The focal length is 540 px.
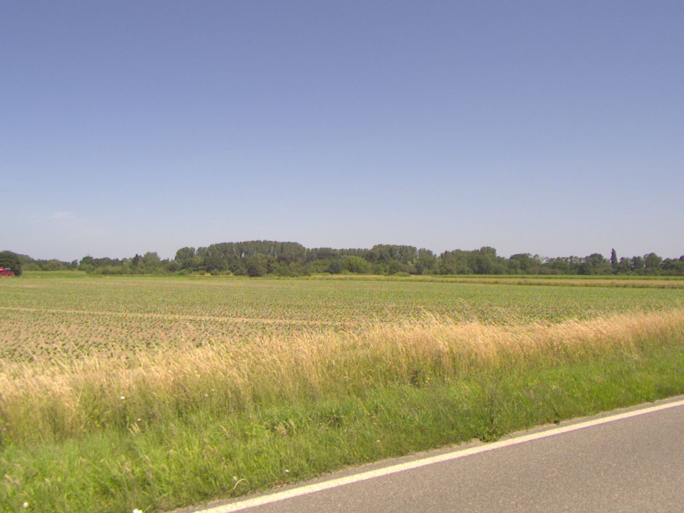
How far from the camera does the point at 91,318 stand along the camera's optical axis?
27.7 metres

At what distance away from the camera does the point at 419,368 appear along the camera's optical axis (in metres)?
7.40

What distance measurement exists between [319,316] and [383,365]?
2231 centimetres

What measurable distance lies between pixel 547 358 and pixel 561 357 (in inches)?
10.2

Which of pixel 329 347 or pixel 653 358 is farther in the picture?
pixel 653 358

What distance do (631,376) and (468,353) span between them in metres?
2.03

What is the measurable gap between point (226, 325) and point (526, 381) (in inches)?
711

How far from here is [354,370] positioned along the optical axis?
721cm

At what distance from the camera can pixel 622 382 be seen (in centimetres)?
745

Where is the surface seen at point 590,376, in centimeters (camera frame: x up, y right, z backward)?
(-146, 310, -726)

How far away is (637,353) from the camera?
10.3 meters

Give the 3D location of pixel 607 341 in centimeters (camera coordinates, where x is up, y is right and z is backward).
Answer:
(-150, 480, -1055)

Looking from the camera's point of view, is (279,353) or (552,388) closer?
(552,388)

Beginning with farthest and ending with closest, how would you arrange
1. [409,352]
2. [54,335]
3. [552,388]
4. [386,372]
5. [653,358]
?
[54,335], [653,358], [409,352], [386,372], [552,388]

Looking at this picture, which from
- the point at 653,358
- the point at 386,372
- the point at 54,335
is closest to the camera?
the point at 386,372

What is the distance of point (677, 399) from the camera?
729 centimetres

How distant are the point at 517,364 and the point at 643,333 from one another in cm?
434

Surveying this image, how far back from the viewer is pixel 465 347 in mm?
8347

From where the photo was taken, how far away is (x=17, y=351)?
1347cm

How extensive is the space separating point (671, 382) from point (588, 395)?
184 cm

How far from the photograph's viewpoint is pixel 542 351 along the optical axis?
369 inches

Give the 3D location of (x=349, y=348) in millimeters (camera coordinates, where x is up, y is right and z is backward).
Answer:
(-1343, 87, -8259)

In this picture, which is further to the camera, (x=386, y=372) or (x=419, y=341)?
(x=419, y=341)
